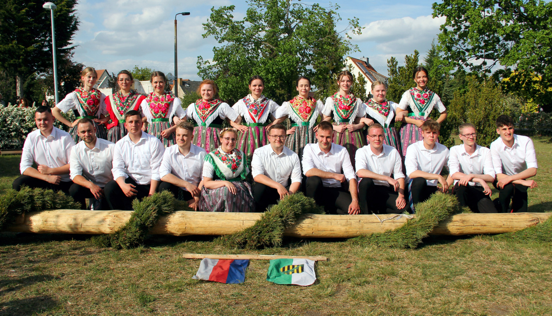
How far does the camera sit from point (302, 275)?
106 inches

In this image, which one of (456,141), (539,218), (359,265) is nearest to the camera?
(359,265)

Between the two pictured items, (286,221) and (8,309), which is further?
(286,221)

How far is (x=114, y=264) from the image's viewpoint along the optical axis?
2.97 metres

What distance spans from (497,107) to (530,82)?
318 inches

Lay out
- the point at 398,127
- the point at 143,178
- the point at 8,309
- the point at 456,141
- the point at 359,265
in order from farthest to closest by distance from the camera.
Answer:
the point at 456,141 > the point at 398,127 > the point at 143,178 > the point at 359,265 > the point at 8,309

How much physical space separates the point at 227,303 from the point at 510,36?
703 inches

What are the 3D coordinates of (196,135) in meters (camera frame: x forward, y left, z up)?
(4.92, 1.00, 0.28)

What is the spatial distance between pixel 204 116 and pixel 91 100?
138cm

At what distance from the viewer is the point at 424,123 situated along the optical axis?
4223 mm

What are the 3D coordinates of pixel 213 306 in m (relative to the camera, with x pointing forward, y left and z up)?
(2.29, 0.37, -0.87)

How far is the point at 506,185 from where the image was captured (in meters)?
4.06

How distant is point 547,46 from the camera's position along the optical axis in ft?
49.9

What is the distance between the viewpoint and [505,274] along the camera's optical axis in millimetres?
2734

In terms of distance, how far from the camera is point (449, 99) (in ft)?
97.0

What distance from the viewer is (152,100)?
4844 mm

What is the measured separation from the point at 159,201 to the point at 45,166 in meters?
1.57

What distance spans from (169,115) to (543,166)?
831 centimetres

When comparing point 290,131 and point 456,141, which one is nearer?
point 290,131

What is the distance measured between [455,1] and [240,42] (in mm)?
9485

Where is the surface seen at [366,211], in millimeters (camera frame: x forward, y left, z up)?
(3848, -885, -529)

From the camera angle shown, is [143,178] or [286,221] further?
[143,178]

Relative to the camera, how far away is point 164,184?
3.94 m
